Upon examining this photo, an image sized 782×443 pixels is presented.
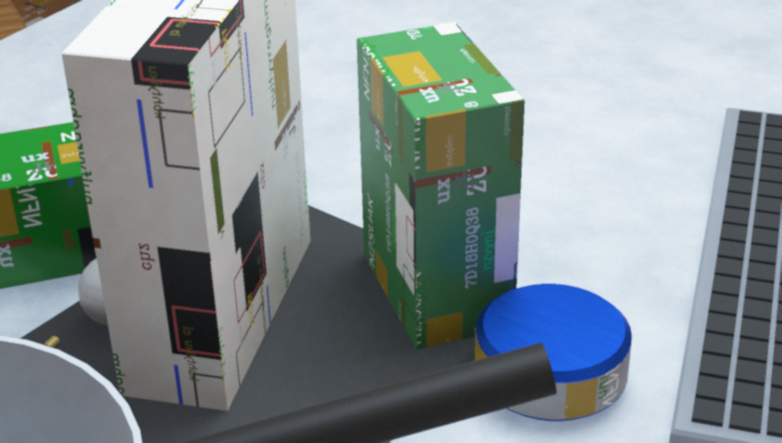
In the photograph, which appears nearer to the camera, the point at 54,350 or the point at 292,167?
the point at 54,350

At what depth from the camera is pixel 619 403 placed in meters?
0.723

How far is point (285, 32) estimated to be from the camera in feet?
2.461

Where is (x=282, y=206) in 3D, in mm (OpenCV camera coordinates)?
(-64, -9, 783)

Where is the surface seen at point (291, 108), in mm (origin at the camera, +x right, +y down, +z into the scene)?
(-58, -66, 780)

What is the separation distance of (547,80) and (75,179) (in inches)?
15.85

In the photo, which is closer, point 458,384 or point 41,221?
point 458,384

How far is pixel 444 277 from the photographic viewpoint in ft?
2.428

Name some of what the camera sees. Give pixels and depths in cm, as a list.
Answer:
- box [438, 177]: 70.2 cm

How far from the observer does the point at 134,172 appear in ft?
2.120

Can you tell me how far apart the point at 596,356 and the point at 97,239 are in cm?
26.6

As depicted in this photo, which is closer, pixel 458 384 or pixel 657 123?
pixel 458 384

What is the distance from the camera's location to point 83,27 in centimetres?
113.2

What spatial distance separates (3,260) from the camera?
81.0 cm

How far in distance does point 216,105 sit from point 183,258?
8.1 cm

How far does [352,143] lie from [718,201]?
0.264 meters

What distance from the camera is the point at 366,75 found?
0.752 metres

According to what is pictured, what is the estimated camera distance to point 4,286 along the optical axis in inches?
32.27
